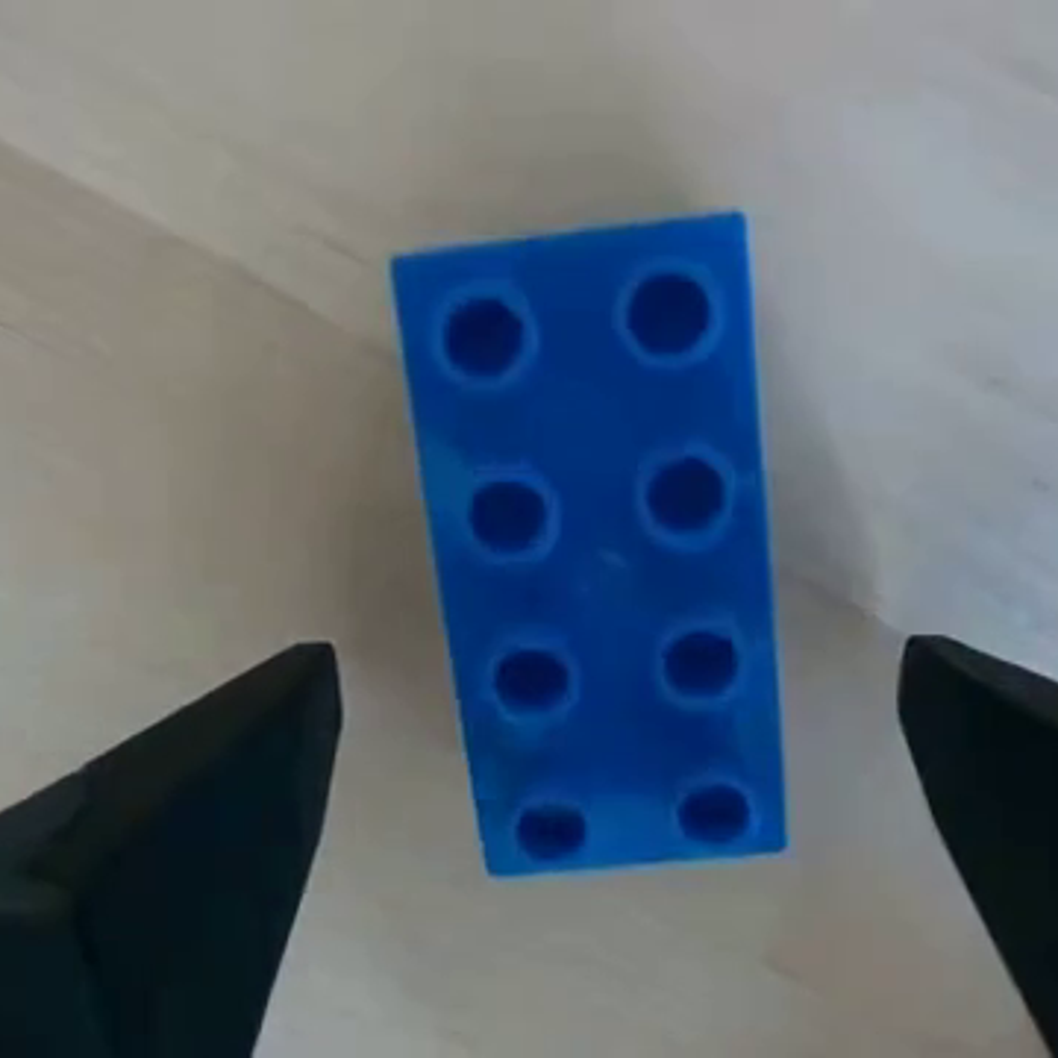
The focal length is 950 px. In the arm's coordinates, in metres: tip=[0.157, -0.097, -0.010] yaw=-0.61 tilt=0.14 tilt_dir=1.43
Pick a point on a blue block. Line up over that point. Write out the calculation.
Blue block: at (595, 545)
Where the gripper would land: (631, 680)
Gap right in the picture ≈ -0.004 m
Gap up in the picture ≈ 0.022 m
Picture right, in the arm's axes = (cos(yaw), sin(yaw)) = (cos(-0.61), sin(-0.61)) = (0.820, -0.573)
Picture up, in the arm's axes = (-sin(yaw), cos(yaw)) = (0.573, 0.820)
Move = gap right × picture right + gap up × picture up = -0.004 × (0.820, -0.573) + 0.022 × (0.573, 0.820) = (0.009, 0.020) m
Target = tip + move = (0.157, -0.097) + (0.009, 0.020) = (0.166, -0.077) m
Distance to move = √(0.009² + 0.020²) = 0.022 m
Lined up before moving (within 0.02 m)? 0.022 ≥ 0.02, so no
